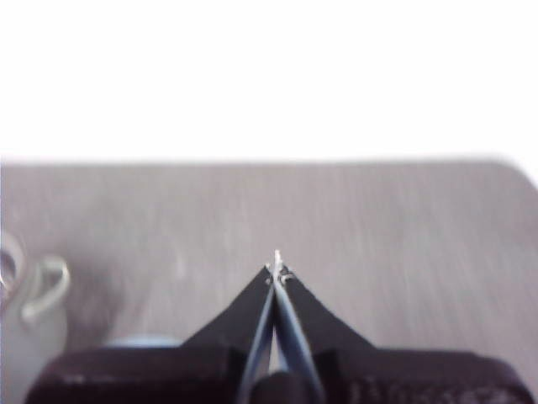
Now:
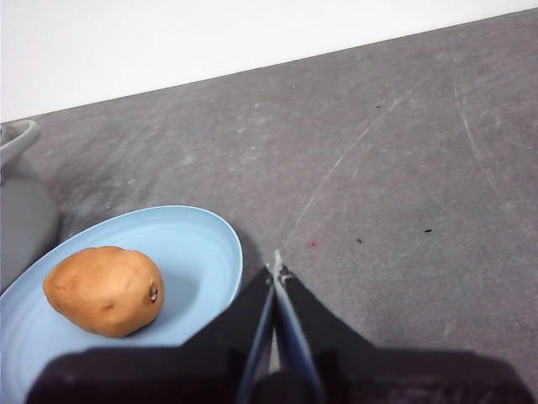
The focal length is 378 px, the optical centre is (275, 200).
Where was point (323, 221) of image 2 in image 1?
hidden
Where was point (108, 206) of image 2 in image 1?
[107, 316]
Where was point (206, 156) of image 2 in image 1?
[197, 270]
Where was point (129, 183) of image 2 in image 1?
[125, 289]
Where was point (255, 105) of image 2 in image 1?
[244, 212]
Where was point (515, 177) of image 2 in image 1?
hidden
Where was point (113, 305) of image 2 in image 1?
out of view
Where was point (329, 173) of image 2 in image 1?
hidden
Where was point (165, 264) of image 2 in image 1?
hidden
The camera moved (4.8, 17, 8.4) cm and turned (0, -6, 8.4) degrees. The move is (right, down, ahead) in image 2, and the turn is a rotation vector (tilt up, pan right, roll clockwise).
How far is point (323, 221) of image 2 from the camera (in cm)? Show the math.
Same point in image 1: hidden, so can't triangulate
Depth ≈ 33.1 cm
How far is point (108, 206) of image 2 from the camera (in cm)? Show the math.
Same point in image 1: (107, 316)
Lens distortion: small
Without the rotation = (107, 316) rotated by (0, 6, -8.4) degrees = (170, 331)
Disparity in y = 331 - 206 = 125 px
Pixels from centre = 331 - 200 = 131 px
Depth = (focal length × move down - pixels from centre × move ahead) / disparity = (378 × 17 - 131 × 8.4) / 125 = (6426 - 1100.4) / 125 = 5325.6 / 125 = 42.6 cm
